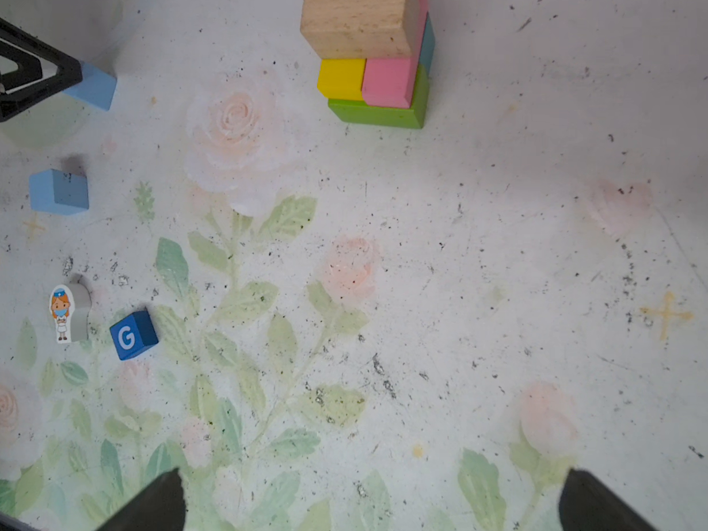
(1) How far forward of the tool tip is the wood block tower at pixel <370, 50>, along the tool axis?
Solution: 19.2cm more.
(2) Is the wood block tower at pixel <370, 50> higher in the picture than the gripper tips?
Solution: Yes.
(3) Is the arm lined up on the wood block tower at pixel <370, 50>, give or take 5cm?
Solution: No
